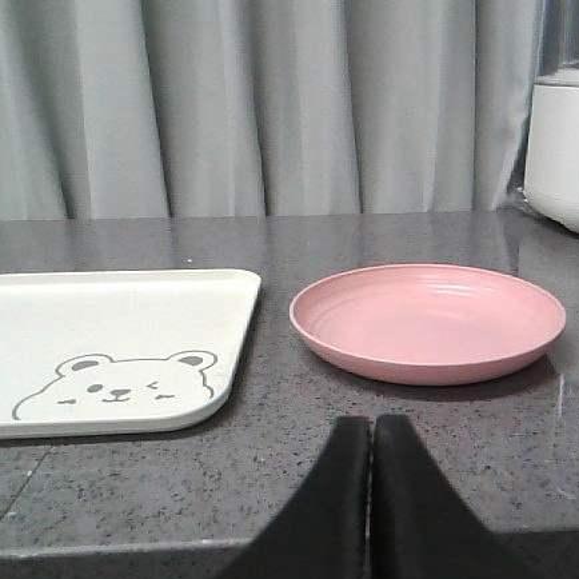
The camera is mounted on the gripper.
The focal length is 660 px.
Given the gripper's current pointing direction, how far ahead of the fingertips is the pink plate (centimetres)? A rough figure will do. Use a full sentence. Looking down the gripper's axis, the fingertips are behind the pink plate by 36 centimeters.
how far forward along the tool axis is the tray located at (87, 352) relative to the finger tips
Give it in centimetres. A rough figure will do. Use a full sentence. The along-axis distance from the fingertips to the tray located at (87, 352) works out to 32 centimeters.
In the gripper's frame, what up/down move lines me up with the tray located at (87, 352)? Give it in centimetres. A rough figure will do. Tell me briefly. It's 13 centimeters down in the gripper's frame.
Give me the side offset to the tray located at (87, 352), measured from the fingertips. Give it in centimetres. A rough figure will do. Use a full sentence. Relative to the jaws, the side-to-side position of the tray located at (87, 352) is 20 centimeters to the left.
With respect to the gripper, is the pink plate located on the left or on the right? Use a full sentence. From the hand's current position, the pink plate is to the right.
